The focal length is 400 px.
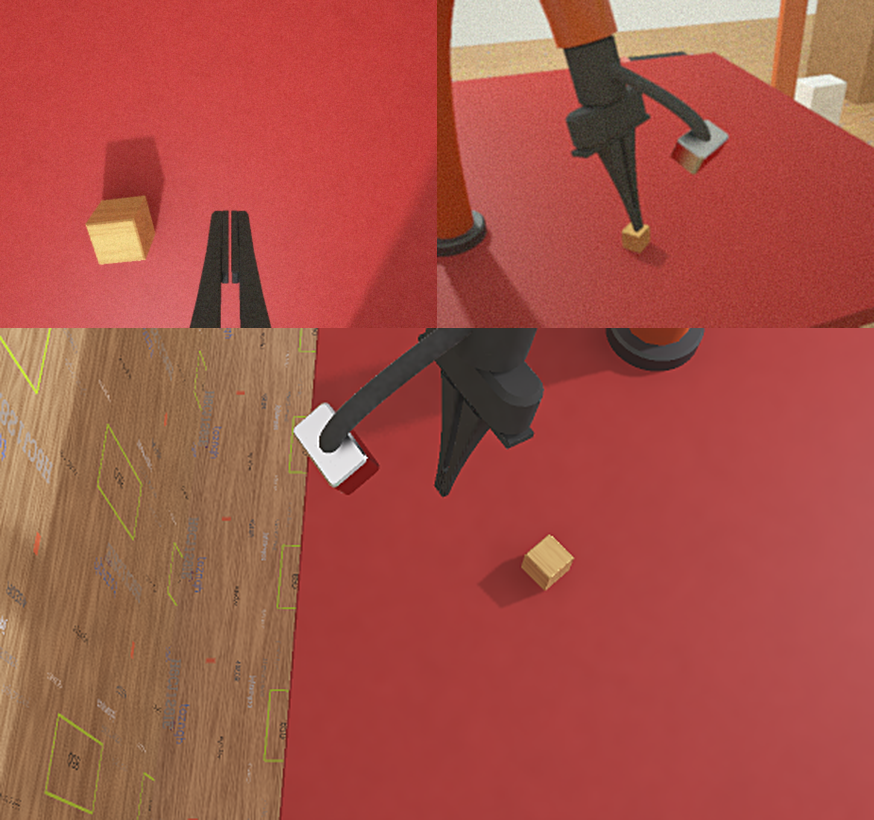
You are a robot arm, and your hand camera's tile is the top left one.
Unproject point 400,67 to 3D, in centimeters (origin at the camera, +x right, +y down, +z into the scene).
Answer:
(9.9, -5.2, 21.0)

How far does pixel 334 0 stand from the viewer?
19.9cm

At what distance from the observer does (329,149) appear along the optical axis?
23.2 centimetres

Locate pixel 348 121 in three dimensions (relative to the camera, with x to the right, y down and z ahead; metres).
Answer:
(0.074, -0.024, 0.224)

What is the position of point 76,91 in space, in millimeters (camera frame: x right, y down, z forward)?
(-80, -41, 228)

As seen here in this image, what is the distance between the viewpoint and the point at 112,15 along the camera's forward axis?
21.0cm

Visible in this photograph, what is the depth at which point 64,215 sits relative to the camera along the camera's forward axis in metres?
0.263

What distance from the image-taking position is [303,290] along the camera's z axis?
27.6cm

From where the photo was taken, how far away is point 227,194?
0.816 ft

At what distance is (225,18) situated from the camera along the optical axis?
8.12 inches

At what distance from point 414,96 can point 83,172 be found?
0.655ft

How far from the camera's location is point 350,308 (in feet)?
0.918

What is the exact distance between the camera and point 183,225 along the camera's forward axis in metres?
0.260
